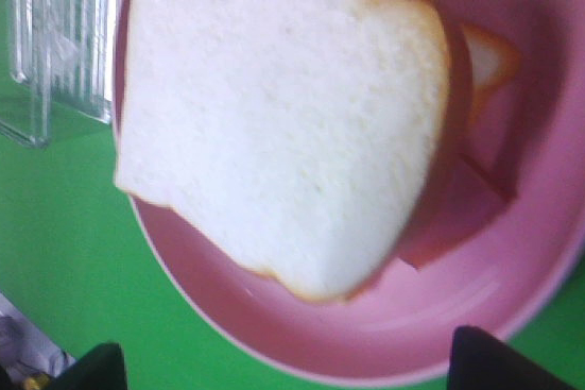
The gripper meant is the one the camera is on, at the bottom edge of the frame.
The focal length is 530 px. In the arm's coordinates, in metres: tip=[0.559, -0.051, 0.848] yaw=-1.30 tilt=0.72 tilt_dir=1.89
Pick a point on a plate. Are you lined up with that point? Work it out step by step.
Plate: pixel (543, 137)
Going straight down, the gripper lands at: (445, 250)
Error right in the image ≈ 0.022 m
Error up in the image ≈ 0.041 m
Image right, in the arm's axes = (cos(yaw), sin(yaw)) = (cos(-1.30), sin(-1.30)) = (0.267, -0.964)
Image up, in the arm's axes = (-sin(yaw), cos(yaw)) = (0.964, 0.267)
Move = error right · image right + error up · image up = 0.022 · (0.267, -0.964) + 0.041 · (0.964, 0.267) = (0.045, -0.010) m
Goal = tip + move = (0.559, -0.051) + (0.045, -0.010) = (0.604, -0.061) m
Distance to move = √(0.045² + (-0.010)²) = 0.046 m
Lined up (within 0.02 m)? 0.046 ≥ 0.02, so no
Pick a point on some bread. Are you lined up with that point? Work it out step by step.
Bread: pixel (294, 126)
Going straight down, the gripper lands at: (445, 250)
Error right in the image ≈ -0.037 m
Error up in the image ≈ 0.043 m
Image right, in the arm's axes = (cos(yaw), sin(yaw)) = (cos(-1.30), sin(-1.30)) = (0.267, -0.964)
Image up, in the arm's axes = (-sin(yaw), cos(yaw)) = (0.964, 0.267)
Move = error right · image right + error up · image up = -0.037 · (0.267, -0.964) + 0.043 · (0.964, 0.267) = (0.032, 0.047) m
Goal = tip + move = (0.559, -0.051) + (0.032, 0.047) = (0.591, -0.004) m
Distance to move = √(0.032² + 0.047²) = 0.057 m
Lined up (within 0.02 m)? 0.057 ≥ 0.02, so no
